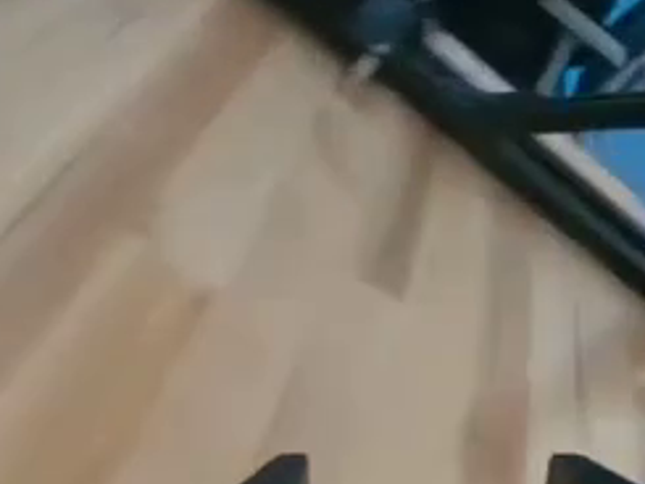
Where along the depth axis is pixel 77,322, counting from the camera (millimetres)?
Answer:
Approximately 309 millimetres.
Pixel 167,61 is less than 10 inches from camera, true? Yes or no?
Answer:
No.
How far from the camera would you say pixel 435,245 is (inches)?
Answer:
Approximately 19.9 inches.
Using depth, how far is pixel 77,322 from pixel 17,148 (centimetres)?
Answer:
Approximately 8.5 centimetres.
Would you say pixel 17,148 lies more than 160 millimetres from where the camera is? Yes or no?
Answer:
Yes.
